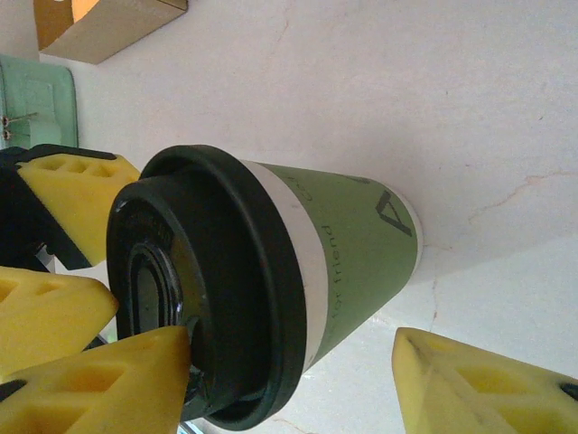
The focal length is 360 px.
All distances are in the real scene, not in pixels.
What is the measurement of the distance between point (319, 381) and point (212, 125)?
0.20m

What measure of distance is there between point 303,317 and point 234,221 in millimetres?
29

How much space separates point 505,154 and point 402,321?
0.10 m

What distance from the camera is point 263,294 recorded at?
0.278ft

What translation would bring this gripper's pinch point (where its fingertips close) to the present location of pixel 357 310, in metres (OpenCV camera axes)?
(0.022, -0.003, 0.022)

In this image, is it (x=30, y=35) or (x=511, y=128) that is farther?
(x=30, y=35)

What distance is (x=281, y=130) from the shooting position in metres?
0.23

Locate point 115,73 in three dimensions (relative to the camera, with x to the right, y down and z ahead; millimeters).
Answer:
(-192, -159, 392)

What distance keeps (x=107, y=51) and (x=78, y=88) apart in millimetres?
129

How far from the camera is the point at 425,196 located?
0.564 ft

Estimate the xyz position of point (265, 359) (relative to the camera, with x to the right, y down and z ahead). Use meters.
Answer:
(-0.005, 0.034, 0.086)

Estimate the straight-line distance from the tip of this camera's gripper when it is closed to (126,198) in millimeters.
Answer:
59

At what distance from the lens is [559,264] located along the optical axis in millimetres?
139

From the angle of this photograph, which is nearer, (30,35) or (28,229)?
(28,229)

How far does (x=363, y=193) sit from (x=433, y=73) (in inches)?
2.87

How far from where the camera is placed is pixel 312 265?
93 millimetres

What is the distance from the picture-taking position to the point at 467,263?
0.16 meters

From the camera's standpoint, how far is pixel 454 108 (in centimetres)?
15.9

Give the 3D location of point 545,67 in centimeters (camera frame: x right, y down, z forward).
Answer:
(10.0, -5.8, 13.5)

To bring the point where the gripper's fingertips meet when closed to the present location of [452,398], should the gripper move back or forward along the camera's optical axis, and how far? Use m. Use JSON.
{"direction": "back", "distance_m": 0.032}

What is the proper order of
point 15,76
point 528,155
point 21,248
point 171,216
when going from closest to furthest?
1. point 171,216
2. point 528,155
3. point 21,248
4. point 15,76

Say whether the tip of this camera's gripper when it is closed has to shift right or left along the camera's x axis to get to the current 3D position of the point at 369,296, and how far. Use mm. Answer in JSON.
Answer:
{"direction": "right", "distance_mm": 27}

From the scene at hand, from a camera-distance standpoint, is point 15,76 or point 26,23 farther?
point 26,23

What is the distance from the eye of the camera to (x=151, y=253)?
9.6 cm

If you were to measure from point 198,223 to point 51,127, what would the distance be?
19.03 inches

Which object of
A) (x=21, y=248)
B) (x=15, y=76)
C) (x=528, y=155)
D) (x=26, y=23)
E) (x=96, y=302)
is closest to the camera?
(x=96, y=302)

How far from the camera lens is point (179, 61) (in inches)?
11.96
